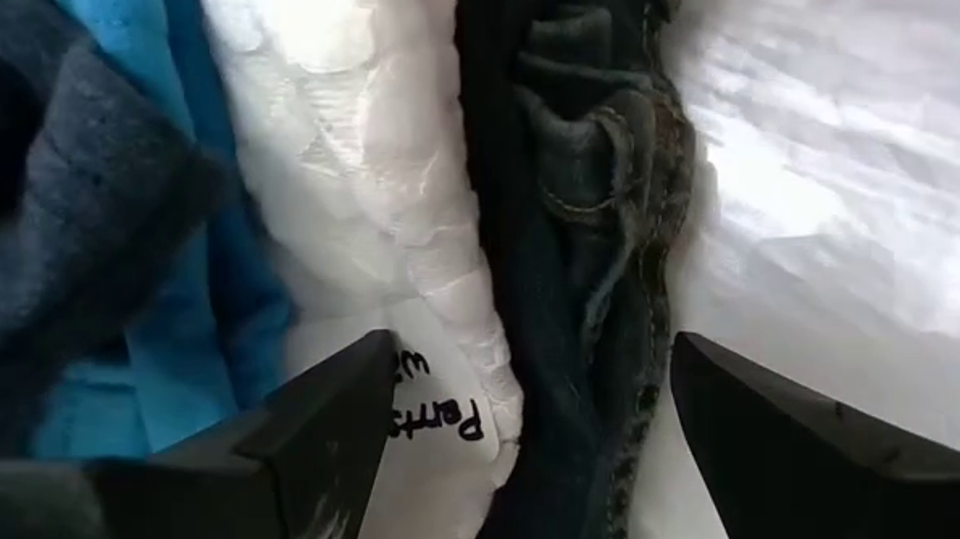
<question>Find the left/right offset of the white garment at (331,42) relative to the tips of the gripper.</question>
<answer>left 0.035 m</answer>
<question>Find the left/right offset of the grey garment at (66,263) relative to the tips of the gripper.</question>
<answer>left 0.077 m</answer>
